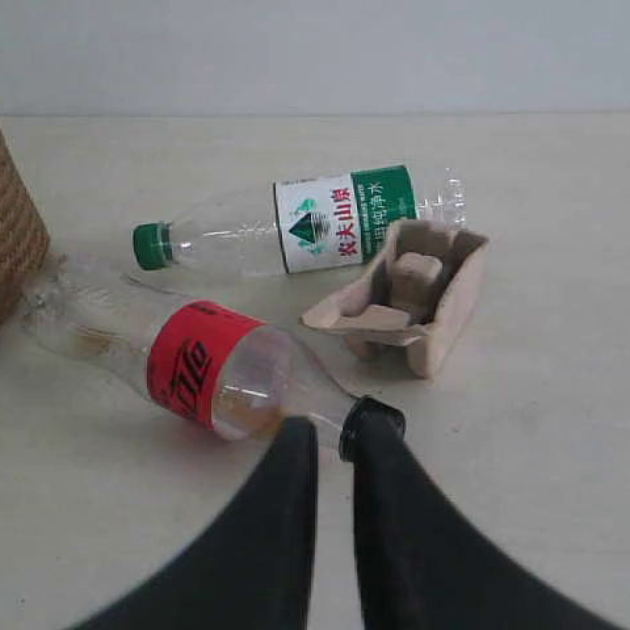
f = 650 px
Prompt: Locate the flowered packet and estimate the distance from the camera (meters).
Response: Not in the image

Prompt: Tell me whether the green-capped bottle at [315, 223] is left or right of the end effector.
Response: Left

